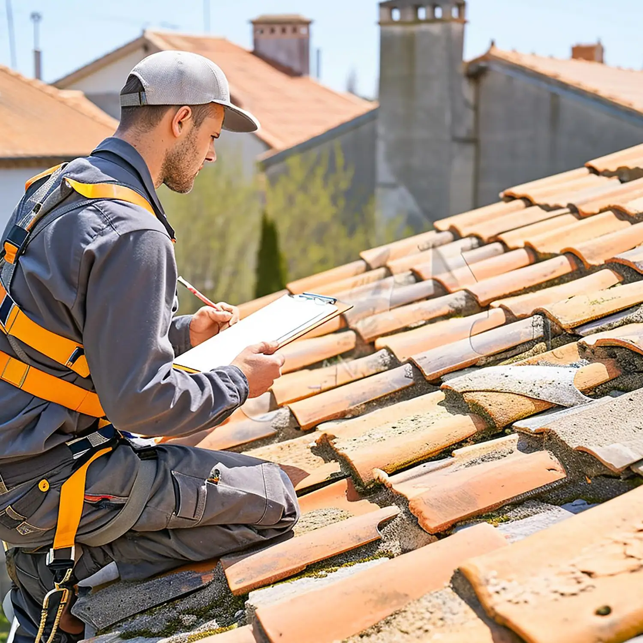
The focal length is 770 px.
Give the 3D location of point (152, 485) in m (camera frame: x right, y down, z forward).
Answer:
(-0.45, 0.43, 2.03)

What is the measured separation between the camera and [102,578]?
7.09ft

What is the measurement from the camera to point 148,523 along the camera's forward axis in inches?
79.9

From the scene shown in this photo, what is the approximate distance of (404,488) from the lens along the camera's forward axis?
202 cm

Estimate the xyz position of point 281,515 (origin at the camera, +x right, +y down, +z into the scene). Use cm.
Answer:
(-11, 54, 212)

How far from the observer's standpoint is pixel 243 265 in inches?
690

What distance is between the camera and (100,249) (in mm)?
1694

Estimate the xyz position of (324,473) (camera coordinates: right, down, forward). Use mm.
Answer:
(9, 471, 2369)

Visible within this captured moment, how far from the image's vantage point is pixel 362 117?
13.4 m

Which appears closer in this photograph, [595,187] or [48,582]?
[48,582]

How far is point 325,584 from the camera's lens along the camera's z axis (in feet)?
5.93

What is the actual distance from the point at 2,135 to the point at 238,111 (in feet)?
30.7

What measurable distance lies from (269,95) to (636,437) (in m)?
16.6

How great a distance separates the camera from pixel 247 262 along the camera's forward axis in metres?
17.5

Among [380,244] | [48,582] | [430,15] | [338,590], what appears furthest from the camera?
[380,244]

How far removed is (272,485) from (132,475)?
1.28ft

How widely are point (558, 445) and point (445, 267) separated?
1.90 m

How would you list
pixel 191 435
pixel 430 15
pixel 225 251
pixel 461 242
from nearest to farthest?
pixel 191 435 < pixel 461 242 < pixel 430 15 < pixel 225 251

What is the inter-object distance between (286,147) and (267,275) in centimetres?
261

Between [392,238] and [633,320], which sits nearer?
[633,320]

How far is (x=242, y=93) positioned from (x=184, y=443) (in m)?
14.7

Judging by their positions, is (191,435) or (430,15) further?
(430,15)

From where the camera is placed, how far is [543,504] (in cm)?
182
